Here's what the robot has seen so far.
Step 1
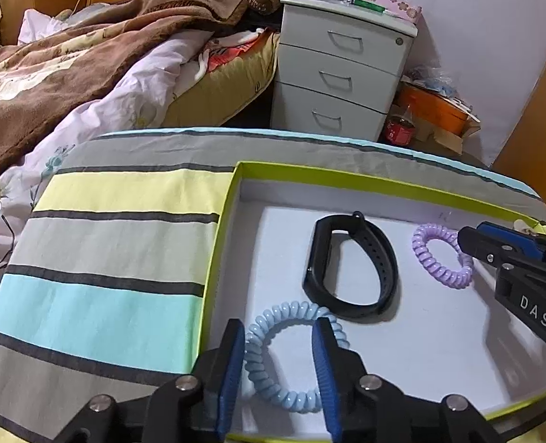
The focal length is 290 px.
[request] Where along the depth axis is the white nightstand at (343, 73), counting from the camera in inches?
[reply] 31.7
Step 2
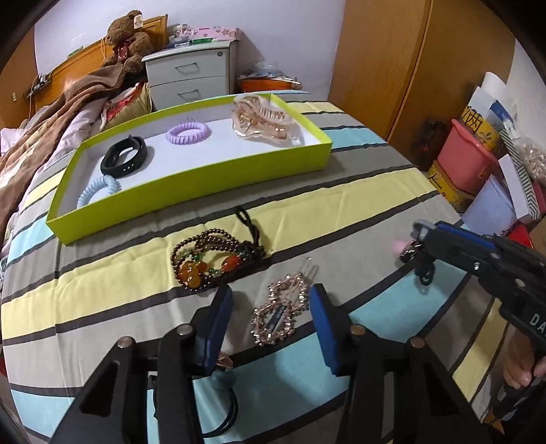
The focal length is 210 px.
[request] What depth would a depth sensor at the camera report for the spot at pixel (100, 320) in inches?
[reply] 4.0
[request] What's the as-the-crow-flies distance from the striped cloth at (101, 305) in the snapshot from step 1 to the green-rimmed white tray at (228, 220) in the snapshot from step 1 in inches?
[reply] 3.6
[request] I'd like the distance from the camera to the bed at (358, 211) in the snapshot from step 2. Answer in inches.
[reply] 6.9
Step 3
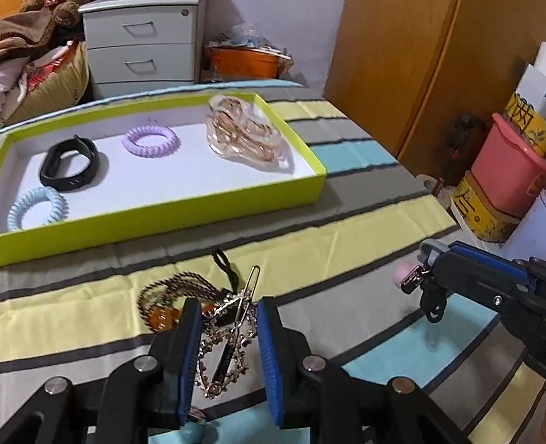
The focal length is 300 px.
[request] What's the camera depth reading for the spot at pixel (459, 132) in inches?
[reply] 27.5
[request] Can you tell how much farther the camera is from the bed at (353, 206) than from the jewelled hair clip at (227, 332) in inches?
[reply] 5.7
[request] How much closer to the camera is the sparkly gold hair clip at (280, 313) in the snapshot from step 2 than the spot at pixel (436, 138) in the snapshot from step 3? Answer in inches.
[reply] 24.6
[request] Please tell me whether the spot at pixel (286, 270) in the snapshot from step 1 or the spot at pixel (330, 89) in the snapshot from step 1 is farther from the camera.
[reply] spot at pixel (330, 89) in the snapshot from step 1
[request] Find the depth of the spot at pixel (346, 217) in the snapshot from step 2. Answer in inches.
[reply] 6.7
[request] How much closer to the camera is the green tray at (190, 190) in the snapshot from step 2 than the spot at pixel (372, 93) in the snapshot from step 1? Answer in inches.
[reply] 25.9
